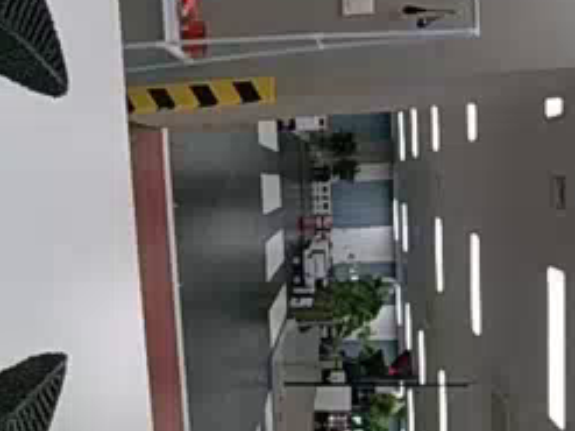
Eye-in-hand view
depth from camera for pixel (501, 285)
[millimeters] About 5471mm
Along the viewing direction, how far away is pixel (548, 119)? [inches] About 162.0in
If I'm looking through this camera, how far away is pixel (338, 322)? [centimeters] About 896.5cm
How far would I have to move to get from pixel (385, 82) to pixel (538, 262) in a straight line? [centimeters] About 310.9cm
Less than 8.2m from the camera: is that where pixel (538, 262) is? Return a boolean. True
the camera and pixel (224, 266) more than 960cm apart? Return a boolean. False
